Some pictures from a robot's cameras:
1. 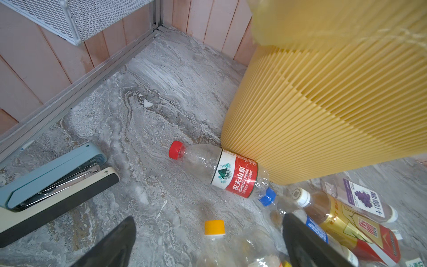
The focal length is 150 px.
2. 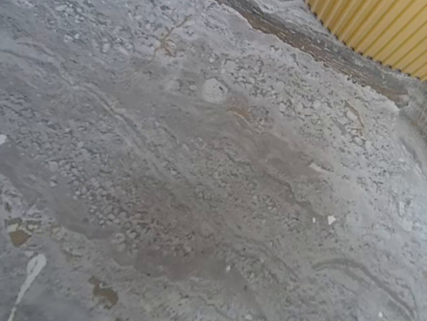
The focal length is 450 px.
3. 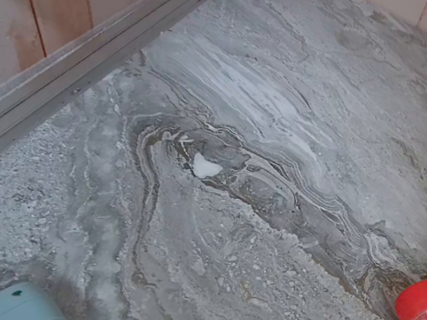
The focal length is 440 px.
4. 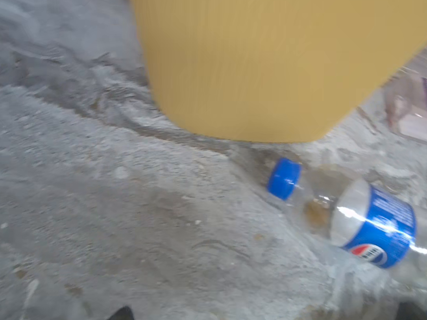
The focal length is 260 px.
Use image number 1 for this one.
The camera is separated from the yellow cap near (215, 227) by 214 mm.
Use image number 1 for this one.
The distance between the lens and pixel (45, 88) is 303 mm.
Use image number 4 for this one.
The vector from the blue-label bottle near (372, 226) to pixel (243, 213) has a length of 104 mm.
